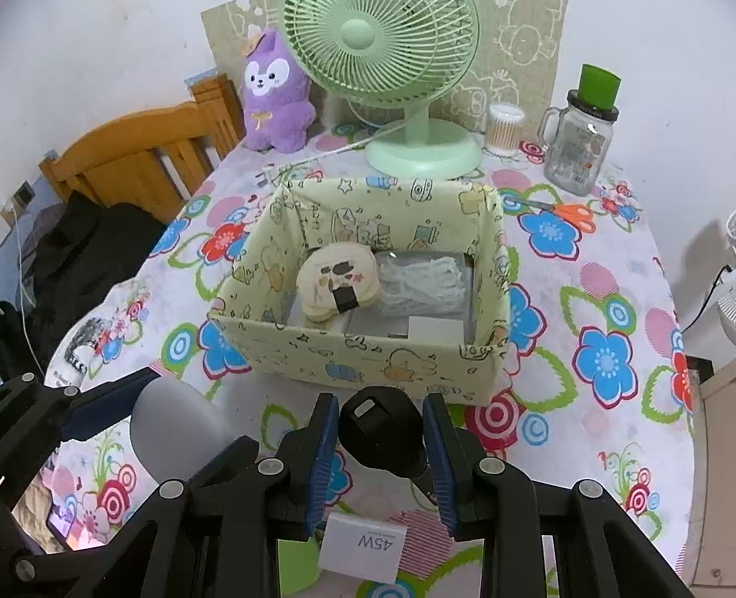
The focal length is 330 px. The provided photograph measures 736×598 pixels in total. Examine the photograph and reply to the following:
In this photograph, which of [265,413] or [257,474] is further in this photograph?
[265,413]

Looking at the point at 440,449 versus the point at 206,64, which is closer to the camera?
the point at 440,449

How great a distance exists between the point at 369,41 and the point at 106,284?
79.9 cm

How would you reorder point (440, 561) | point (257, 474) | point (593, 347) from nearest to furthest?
1. point (257, 474)
2. point (440, 561)
3. point (593, 347)

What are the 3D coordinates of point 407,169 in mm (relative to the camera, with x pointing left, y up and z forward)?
(-52, 177, 425)

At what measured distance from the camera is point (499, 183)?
408mm

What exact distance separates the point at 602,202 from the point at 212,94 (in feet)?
2.225

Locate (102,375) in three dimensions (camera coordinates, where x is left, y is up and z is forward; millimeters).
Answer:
(331, -88, 306)

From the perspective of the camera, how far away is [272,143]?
49.8cm

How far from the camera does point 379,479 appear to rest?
227 mm

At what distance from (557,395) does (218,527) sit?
0.901ft

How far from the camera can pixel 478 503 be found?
64mm

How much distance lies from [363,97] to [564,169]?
279 mm

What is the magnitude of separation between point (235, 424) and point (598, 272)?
16.14 inches

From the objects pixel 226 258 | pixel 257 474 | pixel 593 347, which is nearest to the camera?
pixel 257 474

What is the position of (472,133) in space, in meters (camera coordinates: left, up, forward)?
(-0.175, 0.287, 0.498)

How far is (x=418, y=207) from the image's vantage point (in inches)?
10.98

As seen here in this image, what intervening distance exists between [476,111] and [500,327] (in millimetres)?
454

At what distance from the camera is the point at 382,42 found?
24.3 centimetres

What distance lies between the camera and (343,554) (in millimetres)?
177

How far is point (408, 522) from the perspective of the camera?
0.674 feet

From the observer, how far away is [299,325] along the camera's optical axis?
0.280 meters

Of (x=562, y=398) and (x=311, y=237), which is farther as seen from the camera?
(x=311, y=237)
